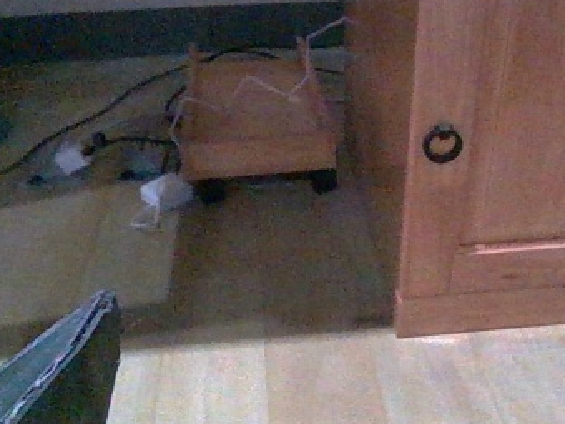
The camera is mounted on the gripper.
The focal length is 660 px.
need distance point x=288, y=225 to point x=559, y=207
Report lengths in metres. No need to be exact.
about 0.46 metres
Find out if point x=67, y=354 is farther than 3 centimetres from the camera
yes
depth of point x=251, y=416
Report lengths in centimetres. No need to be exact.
about 76 centimetres
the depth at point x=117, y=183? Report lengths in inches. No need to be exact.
about 48 inches
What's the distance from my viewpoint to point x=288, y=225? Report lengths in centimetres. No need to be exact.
about 107 centimetres
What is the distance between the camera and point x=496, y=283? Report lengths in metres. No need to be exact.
about 0.78 metres
